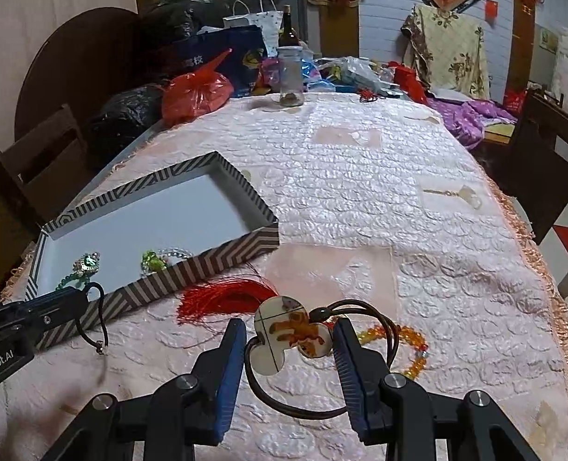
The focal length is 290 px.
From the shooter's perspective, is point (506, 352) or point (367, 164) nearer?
point (506, 352)

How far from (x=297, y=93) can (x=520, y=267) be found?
71.7cm

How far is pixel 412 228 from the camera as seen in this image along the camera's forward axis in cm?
34.2

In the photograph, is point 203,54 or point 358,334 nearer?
point 358,334

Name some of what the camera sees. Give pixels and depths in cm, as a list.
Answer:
- flat white pendant (293, 334): 11.4 cm

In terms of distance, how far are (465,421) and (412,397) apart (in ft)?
0.06

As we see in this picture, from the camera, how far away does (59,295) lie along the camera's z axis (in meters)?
0.14

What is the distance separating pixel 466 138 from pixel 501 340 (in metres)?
1.77

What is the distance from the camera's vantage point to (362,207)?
1.239 ft

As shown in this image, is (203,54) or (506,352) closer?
(506,352)

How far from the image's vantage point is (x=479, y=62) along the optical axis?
2.04 m

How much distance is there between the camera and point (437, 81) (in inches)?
90.27

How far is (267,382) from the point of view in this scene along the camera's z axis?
0.21 meters

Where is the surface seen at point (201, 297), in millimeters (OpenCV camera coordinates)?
(-82, 66, 272)

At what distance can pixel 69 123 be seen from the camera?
766 millimetres

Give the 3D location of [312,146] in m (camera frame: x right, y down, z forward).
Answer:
(0.054, -0.162, 0.533)

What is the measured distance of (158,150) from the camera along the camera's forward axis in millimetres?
586

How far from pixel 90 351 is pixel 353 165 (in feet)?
1.52
